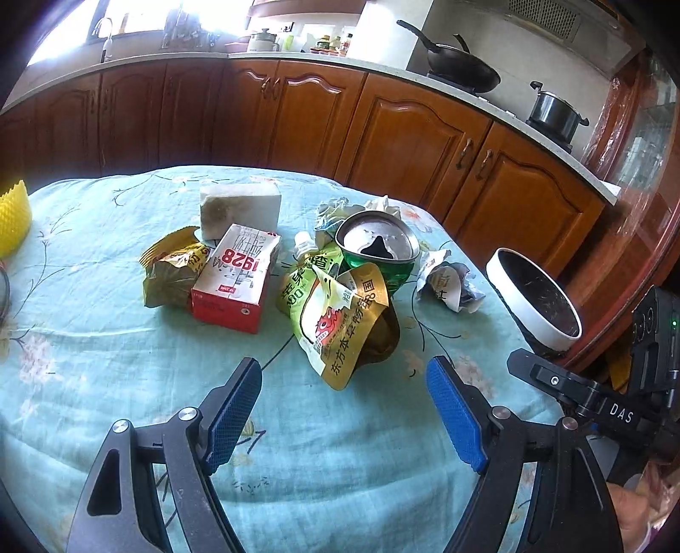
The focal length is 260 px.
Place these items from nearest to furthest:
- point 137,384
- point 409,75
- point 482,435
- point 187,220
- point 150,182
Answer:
point 482,435
point 137,384
point 187,220
point 150,182
point 409,75

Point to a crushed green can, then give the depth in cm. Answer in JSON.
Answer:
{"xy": [376, 251], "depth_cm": 17.4}

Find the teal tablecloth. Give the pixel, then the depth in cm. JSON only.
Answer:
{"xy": [127, 348], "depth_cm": 14.0}

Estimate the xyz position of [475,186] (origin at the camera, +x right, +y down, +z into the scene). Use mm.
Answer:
(412, -332, 708)

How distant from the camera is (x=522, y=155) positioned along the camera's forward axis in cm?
56.9

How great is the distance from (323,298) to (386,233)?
0.067 metres

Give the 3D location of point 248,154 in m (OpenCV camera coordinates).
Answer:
(-0.471, -0.687, 1.120)

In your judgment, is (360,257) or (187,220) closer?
(360,257)

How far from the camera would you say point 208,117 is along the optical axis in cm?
106.4

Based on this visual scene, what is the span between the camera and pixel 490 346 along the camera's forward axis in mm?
244

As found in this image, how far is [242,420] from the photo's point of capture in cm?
8.7

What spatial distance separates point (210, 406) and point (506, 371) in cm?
25.9

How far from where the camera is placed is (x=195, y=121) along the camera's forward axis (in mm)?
1019

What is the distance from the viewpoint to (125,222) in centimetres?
22.6

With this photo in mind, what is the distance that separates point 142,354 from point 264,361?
0.304 ft

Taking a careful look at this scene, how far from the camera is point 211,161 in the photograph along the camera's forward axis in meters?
1.286

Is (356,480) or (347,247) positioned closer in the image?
(356,480)

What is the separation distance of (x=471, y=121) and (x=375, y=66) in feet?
1.211

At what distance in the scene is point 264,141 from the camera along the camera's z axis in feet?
3.407
